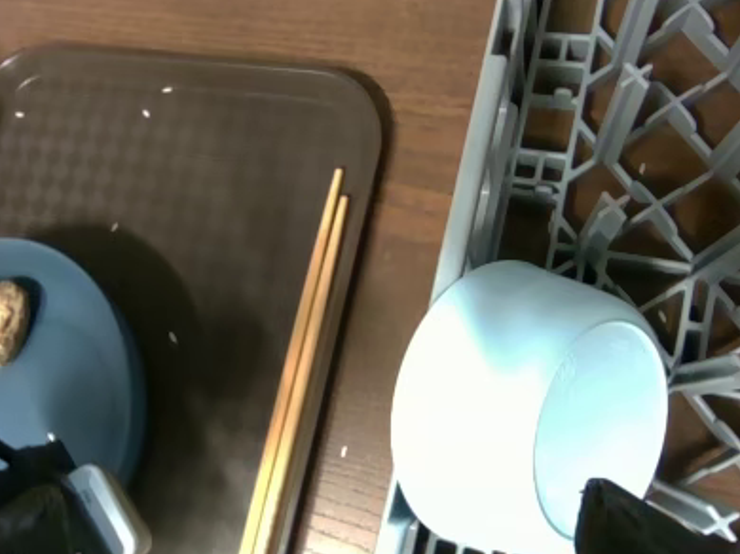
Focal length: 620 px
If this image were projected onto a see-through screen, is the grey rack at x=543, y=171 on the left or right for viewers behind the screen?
left
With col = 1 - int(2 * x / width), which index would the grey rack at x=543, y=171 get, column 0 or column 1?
column 0
